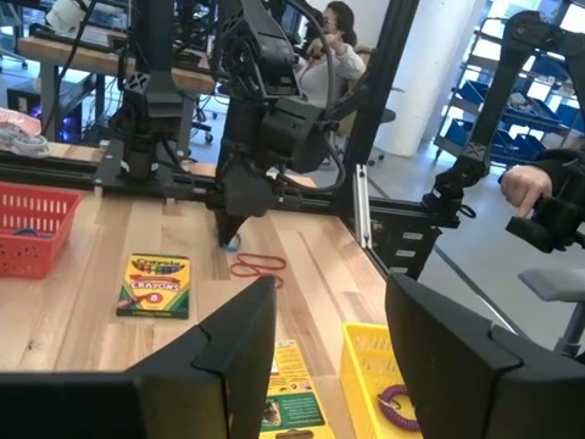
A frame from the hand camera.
The alignment correction needed for the purple coil in the gripper's own frame is 0.075 m right and 0.229 m down.
In the pointing direction, the distance still to close between the jaws and the yellow-and-green crayon box @ x=155, y=285 is 0.288 m.
In the gripper's forward direction, the gap from the tips to the purple coil measures 0.207 m.
